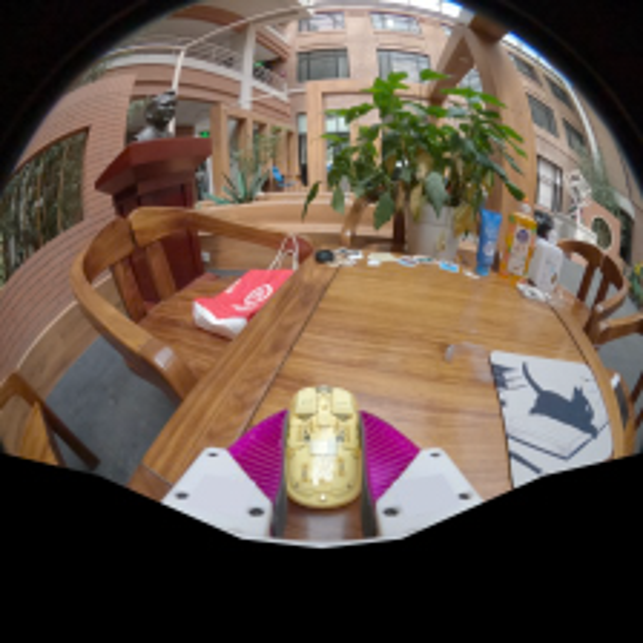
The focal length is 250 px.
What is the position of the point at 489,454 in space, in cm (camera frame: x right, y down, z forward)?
(15.5, 12.4, 16.6)

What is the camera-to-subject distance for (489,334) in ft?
1.032

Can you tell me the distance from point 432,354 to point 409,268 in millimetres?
279

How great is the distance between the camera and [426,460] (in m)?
0.091

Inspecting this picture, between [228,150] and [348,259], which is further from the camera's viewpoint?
[228,150]

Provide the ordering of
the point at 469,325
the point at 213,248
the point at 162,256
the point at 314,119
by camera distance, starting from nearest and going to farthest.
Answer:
the point at 469,325, the point at 162,256, the point at 213,248, the point at 314,119

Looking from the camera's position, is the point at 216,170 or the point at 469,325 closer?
the point at 469,325

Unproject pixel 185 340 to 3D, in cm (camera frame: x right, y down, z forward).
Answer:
(-36.1, 5.1, 59.3)

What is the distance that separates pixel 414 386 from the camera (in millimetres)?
249

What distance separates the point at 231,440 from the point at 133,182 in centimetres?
135.5

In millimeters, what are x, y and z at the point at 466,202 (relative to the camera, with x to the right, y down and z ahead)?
(561, -459, 774)

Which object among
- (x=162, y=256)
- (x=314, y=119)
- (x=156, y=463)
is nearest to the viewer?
(x=156, y=463)

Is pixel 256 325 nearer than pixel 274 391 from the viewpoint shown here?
No

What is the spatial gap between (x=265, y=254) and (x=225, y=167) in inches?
163.26

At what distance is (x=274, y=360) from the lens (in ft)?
0.939

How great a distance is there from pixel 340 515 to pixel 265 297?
0.581 metres

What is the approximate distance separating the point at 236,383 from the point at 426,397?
200 mm

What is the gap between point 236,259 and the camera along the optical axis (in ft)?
6.465

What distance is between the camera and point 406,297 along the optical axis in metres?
0.410

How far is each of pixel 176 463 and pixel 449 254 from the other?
3.438 feet

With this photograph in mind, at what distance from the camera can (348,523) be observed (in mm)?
132

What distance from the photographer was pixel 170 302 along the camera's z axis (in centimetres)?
78.4

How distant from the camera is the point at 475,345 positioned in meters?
0.296
